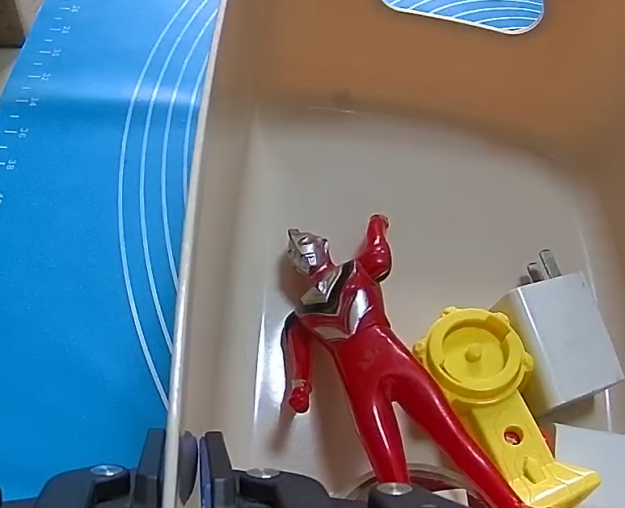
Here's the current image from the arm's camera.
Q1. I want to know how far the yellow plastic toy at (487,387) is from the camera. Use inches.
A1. 8.1 in

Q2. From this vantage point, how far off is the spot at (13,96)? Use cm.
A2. 27.9 cm

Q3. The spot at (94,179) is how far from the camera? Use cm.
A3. 26.1 cm

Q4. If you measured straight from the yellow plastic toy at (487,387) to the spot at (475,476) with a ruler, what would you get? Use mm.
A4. 32 mm

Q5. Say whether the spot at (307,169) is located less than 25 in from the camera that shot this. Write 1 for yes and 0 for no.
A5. 1

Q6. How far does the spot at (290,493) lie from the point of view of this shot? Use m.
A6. 0.092 m

